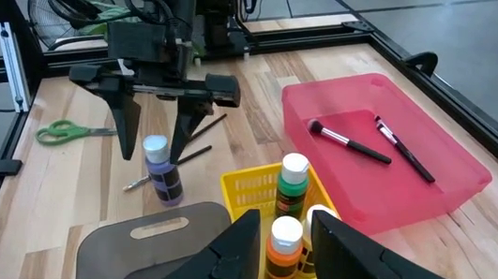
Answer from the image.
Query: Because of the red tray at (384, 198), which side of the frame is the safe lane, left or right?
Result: Left
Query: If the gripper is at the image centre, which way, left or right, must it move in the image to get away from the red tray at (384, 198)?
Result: Left
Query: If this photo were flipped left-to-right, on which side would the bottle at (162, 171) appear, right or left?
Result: Right
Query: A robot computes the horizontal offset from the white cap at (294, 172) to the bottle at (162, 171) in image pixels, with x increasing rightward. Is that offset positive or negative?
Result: Negative
